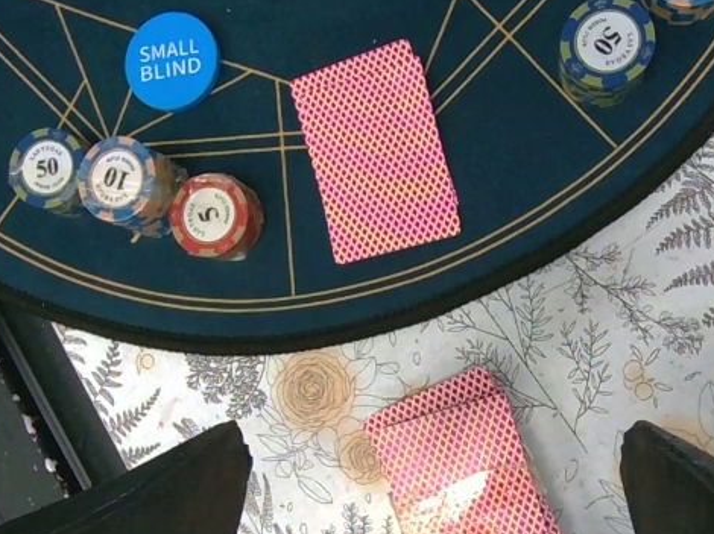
Query: Can you see if the cards at (375, 150) is left of the fingertips? (yes/no)
Result: Yes
Query: The deck at (467, 492): left or right of the hand?
Result: Right
Query: Camera distance of the deck at (467, 492)? No need to be exact.
Result: Around 12 inches
